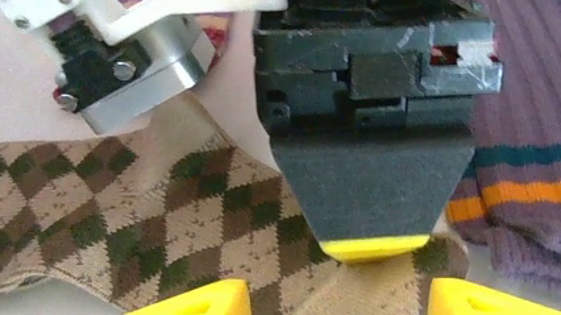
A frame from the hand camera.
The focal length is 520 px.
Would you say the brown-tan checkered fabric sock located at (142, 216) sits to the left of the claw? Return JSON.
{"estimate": true}

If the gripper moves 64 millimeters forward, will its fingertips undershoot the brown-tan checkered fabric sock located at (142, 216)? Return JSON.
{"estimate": true}

